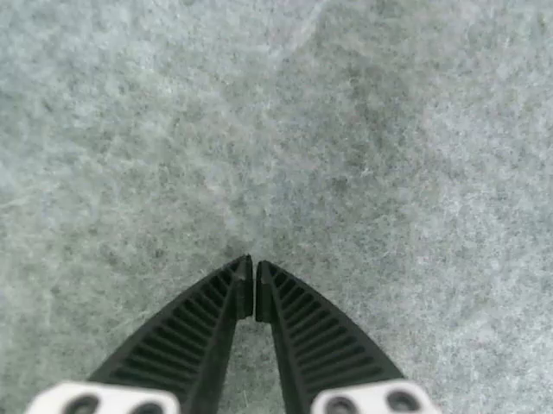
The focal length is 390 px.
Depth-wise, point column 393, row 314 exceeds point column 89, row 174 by 23 millimetres.
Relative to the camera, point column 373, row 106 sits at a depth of 142 millimetres.
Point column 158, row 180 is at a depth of 125 millimetres.
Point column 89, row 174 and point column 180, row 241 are 34 millimetres apart.
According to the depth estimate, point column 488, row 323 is 152 millimetres from the camera.
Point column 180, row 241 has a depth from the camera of 126 millimetres.
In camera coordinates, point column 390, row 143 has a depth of 144 millimetres.
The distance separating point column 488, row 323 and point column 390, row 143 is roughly 80 millimetres.
